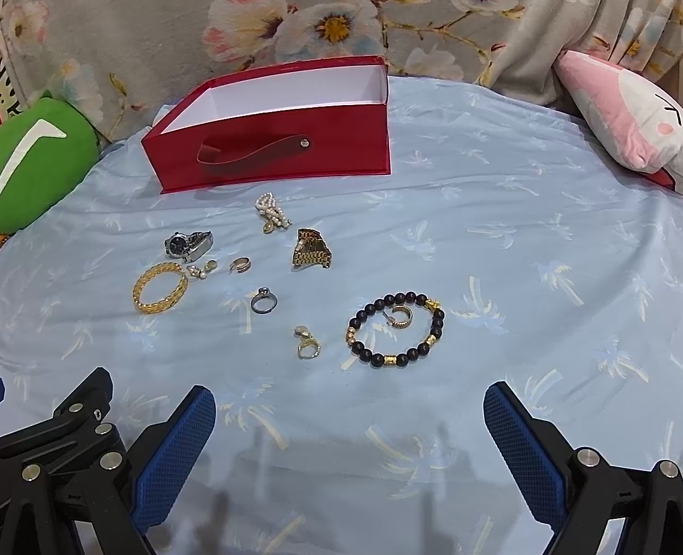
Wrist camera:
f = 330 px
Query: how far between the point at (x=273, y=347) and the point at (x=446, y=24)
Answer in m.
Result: 0.673
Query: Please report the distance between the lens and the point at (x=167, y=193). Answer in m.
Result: 0.420
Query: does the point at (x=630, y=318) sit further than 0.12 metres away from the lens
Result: yes
